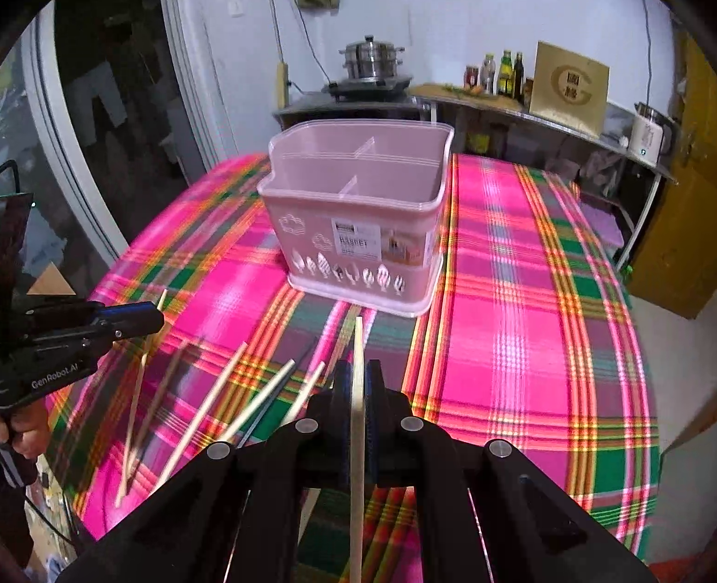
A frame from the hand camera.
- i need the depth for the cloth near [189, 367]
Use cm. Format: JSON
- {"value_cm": 23.0}
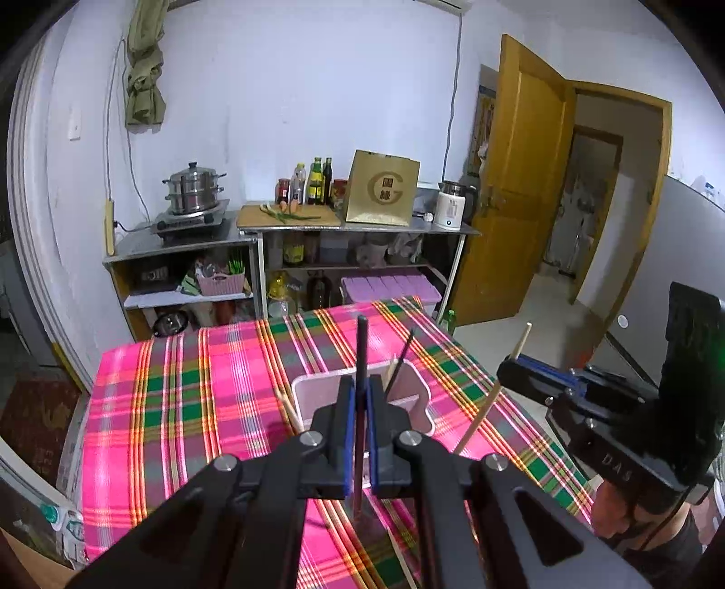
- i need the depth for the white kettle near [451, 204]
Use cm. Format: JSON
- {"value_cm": 122.7}
